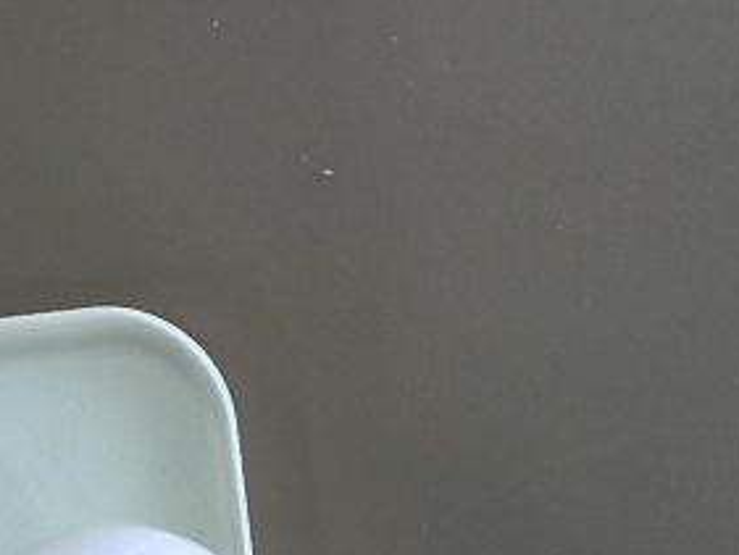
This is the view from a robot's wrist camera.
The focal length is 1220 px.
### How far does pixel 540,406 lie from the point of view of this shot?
326 millimeters

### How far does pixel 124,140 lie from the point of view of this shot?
327 millimeters

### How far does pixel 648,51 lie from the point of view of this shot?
318 millimeters

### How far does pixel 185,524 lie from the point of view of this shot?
331 millimeters

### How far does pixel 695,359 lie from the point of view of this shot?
322 millimeters

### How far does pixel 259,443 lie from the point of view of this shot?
331 millimeters

